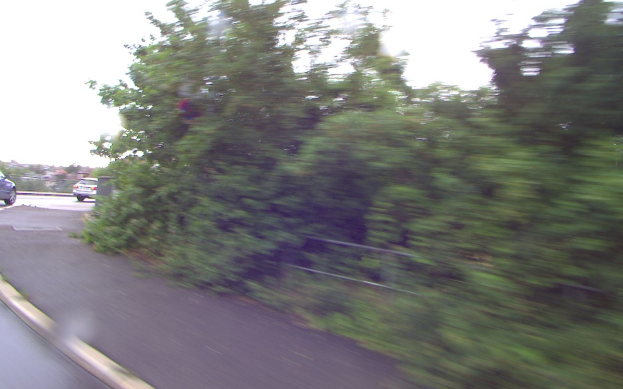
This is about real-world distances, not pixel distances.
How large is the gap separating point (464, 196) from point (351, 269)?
68.4 inches

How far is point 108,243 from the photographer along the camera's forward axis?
6.79m

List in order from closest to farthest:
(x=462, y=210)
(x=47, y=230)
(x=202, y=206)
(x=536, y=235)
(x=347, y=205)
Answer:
(x=536, y=235), (x=462, y=210), (x=347, y=205), (x=202, y=206), (x=47, y=230)

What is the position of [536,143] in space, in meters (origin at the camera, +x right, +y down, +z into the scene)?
(2.53, -0.56, 4.55)

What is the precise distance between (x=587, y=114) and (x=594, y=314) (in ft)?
6.53

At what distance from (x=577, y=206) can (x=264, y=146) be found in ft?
12.7

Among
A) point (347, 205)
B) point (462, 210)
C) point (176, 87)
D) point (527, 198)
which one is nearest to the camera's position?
point (527, 198)

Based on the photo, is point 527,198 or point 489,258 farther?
point 489,258

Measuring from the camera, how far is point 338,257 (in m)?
5.49

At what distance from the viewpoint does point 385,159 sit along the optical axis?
4.77 metres

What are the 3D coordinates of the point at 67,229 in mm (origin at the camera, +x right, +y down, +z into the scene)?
(-5249, 712, 8216)

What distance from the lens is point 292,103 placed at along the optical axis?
20.3 feet

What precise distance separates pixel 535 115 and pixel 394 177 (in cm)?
198

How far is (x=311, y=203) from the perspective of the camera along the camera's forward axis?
595 cm

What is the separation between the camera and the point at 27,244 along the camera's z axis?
6.39 m

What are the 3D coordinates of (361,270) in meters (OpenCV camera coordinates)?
(0.71, 1.05, 5.62)

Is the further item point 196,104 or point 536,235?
point 196,104

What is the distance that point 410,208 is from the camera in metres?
5.33

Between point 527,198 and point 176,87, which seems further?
point 176,87

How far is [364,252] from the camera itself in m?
5.79

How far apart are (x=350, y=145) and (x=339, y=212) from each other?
3.07 feet

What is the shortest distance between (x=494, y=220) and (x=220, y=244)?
383 cm

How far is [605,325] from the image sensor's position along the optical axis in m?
4.23
